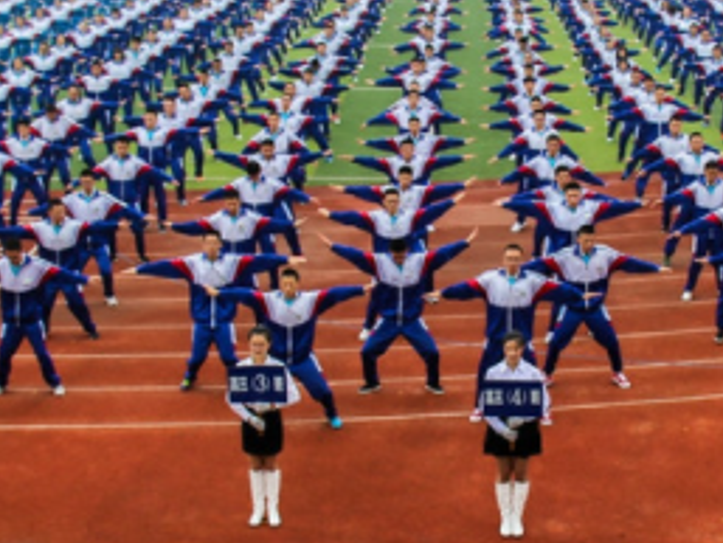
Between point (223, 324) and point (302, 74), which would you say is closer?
point (223, 324)

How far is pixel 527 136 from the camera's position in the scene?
19.5m

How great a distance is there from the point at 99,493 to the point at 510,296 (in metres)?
3.81

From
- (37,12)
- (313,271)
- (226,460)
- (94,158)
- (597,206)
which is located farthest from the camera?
(37,12)

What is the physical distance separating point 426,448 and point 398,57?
79.9ft

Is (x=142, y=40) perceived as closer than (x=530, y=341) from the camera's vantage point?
No

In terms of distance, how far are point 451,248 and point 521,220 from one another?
19.0 feet

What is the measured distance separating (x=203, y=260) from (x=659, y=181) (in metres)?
10.0

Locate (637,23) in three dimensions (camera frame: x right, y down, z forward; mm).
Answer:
(6967, -6254, 38090)

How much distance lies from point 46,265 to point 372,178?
10120 millimetres

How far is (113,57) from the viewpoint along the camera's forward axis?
2803 cm

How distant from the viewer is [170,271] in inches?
543

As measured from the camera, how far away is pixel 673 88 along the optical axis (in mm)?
31482

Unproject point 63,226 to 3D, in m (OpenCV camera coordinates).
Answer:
(-2.95, -0.45, 15.18)

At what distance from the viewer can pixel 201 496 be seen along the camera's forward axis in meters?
11.7

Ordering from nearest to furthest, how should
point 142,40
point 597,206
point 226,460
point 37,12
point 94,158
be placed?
point 226,460, point 597,206, point 94,158, point 142,40, point 37,12

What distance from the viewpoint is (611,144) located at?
25.9 metres

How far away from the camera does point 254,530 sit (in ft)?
36.3

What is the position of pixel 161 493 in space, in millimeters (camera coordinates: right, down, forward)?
(-1517, 1688, 11741)

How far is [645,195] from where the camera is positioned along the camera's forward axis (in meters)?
21.6

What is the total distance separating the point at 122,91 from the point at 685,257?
1142cm

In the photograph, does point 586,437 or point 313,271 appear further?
point 313,271

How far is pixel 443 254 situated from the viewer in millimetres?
13997
